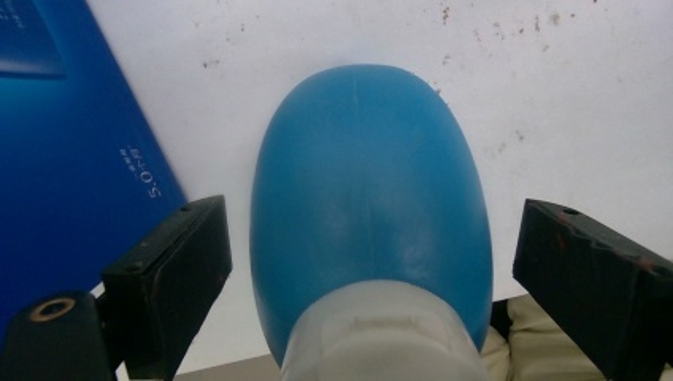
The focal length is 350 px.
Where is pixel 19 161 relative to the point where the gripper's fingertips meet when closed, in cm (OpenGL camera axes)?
(-13.1, 1.9, -1.8)

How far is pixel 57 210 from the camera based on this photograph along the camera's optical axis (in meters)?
0.141

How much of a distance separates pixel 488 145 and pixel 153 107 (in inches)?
8.85

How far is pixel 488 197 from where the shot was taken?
0.832 feet

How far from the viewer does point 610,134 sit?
238 millimetres

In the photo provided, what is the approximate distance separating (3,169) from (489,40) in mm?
252

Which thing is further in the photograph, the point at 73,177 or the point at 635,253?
the point at 73,177

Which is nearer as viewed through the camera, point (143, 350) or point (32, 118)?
point (143, 350)

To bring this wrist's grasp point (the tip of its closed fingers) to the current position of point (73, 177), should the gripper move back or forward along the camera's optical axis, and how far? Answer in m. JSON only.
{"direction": "forward", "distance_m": 0.039}

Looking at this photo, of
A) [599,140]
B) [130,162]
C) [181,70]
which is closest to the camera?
[130,162]

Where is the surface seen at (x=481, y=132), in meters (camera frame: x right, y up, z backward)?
(0.100, 0.040, -0.237)

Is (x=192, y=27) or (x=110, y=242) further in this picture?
(x=192, y=27)

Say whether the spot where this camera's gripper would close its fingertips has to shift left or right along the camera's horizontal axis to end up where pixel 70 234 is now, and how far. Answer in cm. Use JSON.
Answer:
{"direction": "left", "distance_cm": 12.2}

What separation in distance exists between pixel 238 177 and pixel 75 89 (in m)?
0.102

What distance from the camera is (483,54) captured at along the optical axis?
0.219 metres

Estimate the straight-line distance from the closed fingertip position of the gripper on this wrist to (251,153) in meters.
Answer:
0.141

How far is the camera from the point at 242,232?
0.255 metres

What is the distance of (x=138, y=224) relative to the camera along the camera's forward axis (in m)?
0.185

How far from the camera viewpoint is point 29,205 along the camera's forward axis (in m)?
0.130

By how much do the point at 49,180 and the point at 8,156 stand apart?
16 millimetres

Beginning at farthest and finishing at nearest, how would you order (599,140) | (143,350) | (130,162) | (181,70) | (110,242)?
(599,140) → (181,70) → (130,162) → (110,242) → (143,350)

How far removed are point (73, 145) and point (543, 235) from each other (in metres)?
0.190

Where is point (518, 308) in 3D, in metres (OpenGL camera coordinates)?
(0.233, -0.151, -0.440)

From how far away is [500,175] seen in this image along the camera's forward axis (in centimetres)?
24.7

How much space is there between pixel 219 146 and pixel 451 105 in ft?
0.517

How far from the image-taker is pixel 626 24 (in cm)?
21.4

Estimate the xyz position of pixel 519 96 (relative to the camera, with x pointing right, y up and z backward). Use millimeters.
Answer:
(122, 63, -228)
